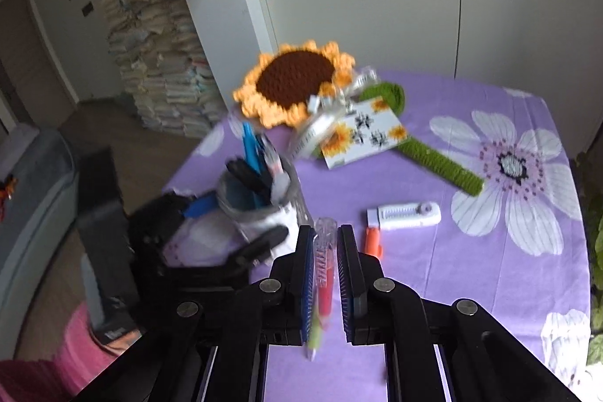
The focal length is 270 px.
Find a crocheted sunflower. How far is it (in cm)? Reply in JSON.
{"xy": [276, 91], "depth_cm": 39.8}
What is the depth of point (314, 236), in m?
0.123
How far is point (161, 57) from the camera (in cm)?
101.3
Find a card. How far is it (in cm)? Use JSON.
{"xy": [371, 129], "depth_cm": 34.2}
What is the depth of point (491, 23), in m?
0.497
